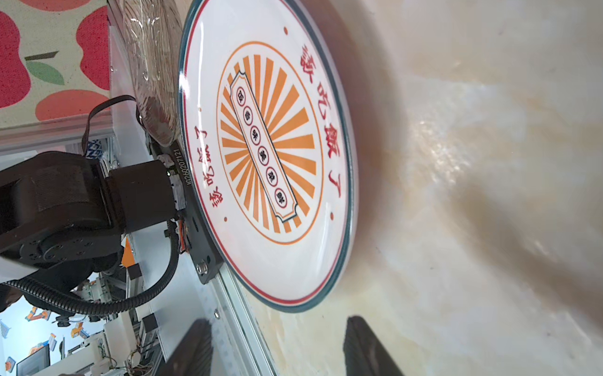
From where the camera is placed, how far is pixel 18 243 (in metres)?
0.22

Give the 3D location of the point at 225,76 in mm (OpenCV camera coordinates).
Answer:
(-51, -70, 200)

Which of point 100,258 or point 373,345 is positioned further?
point 100,258

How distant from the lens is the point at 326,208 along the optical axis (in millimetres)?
151

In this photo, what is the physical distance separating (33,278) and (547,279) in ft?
1.08

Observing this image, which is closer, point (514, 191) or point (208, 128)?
point (514, 191)

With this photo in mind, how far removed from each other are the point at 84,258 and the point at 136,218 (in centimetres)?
5.1

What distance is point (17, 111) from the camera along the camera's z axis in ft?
1.65

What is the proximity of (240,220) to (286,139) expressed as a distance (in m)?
0.09

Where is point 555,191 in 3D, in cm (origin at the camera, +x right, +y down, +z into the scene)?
(6.7, 0.0, 9.0)

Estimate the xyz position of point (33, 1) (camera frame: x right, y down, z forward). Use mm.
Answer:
(-369, -241, 384)

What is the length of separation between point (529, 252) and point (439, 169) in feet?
0.11

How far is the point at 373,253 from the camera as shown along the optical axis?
148mm

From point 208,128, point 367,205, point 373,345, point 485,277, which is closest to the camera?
point 373,345

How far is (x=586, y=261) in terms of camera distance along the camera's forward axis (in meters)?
0.09

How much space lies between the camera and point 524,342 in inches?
4.26

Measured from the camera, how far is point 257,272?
212mm

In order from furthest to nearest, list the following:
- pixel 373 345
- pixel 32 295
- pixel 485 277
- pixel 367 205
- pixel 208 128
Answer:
pixel 32 295
pixel 208 128
pixel 367 205
pixel 485 277
pixel 373 345

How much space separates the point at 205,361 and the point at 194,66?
0.607 feet

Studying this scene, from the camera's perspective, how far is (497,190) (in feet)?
0.33

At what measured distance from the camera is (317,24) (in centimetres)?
13.7

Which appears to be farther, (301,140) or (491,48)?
(301,140)

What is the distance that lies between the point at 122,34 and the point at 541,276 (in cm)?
50.5
